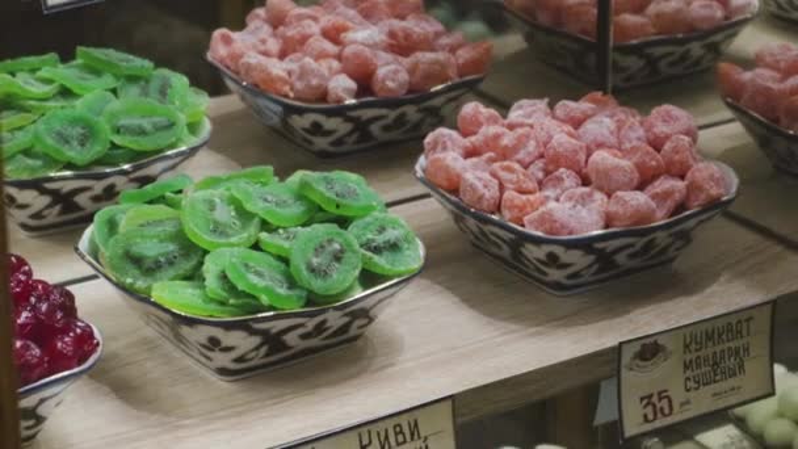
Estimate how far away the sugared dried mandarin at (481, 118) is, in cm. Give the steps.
Endpoints: (457, 128), (499, 112)
True size ≈ 2.3 cm
Size in the image = √((499 − 457)² + (128 − 112)²) = 45 px
Focal length ≈ 2030 px
Distance = focal length × true size / size in the image = 2030 × 2.3 / 45 = 103.8 cm
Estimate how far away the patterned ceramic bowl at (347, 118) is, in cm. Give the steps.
Endpoints: (206, 59), (483, 78)
True size ≈ 15.4 cm
Size in the image = √((483 − 206)² + (78 − 59)²) = 278 px
Distance = focal length × true size / size in the image = 2030 × 15.4 / 278 = 112.5 cm
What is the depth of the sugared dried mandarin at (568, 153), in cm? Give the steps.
Endpoints: (544, 155), (588, 155)
True size ≈ 2.2 cm
Size in the image = 588 − 544 = 44 px
Distance = focal length × true size / size in the image = 2030 × 2.2 / 44 = 101.5 cm
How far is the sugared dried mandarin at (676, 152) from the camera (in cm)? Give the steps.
Endpoints: (678, 134), (678, 176)
True size ≈ 2.1 cm
Size in the image = 176 − 134 = 42 px
Distance = focal length × true size / size in the image = 2030 × 2.1 / 42 = 101.5 cm
